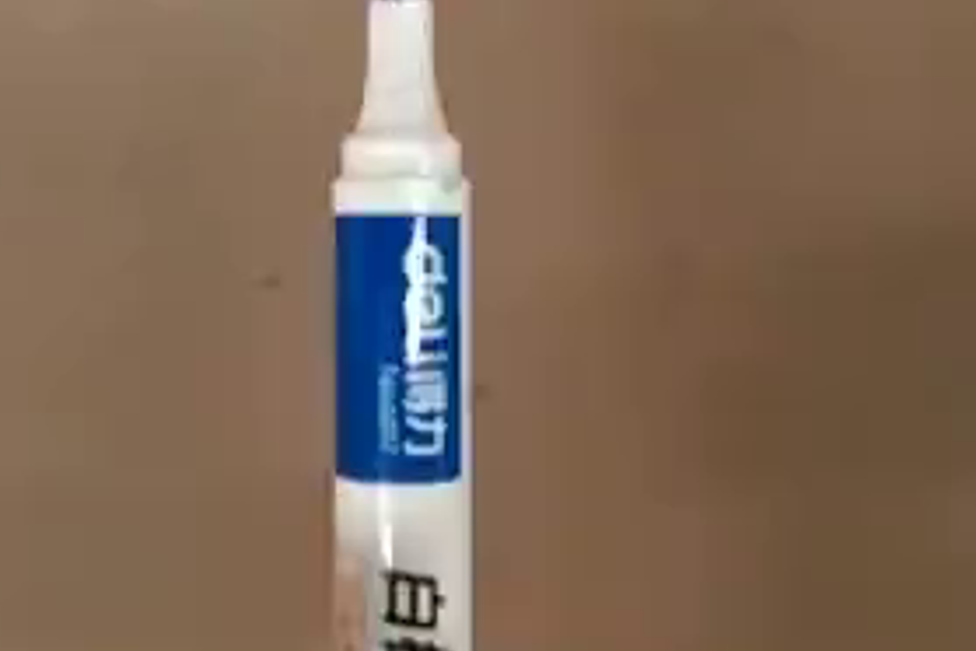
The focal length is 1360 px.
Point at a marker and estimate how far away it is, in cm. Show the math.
Position in the image: (400, 194)
Edges: (338, 537), (471, 537)
Size in the image = 471 − 338 = 133 px
True size ≈ 1.4 cm
Depth = focal length × true size ÷ size in the image = 1360 × 1.4 ÷ 133 = 14.3 cm
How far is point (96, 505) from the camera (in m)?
0.259
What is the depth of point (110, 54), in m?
0.230
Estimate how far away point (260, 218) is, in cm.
23.6
